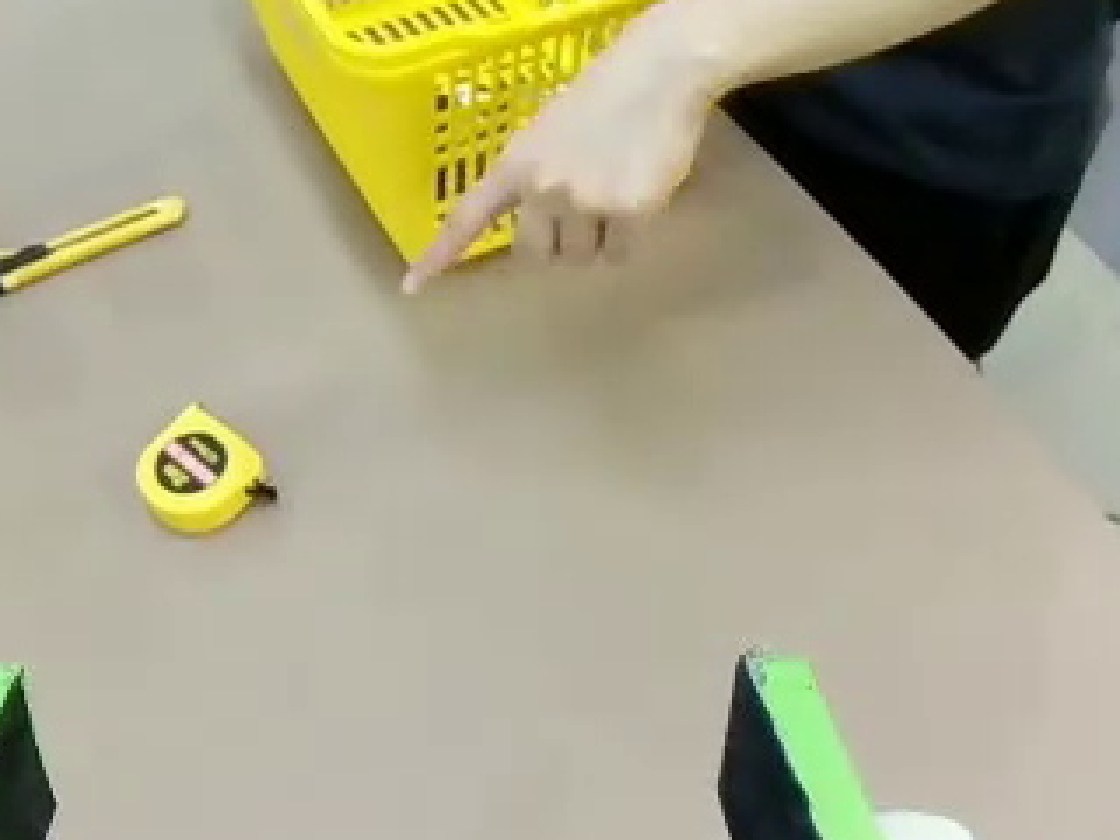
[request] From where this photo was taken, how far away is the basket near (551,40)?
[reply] 61 cm
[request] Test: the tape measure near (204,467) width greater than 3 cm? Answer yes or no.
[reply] yes
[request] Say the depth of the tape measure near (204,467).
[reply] 64 cm
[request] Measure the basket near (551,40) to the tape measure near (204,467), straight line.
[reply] 28 cm
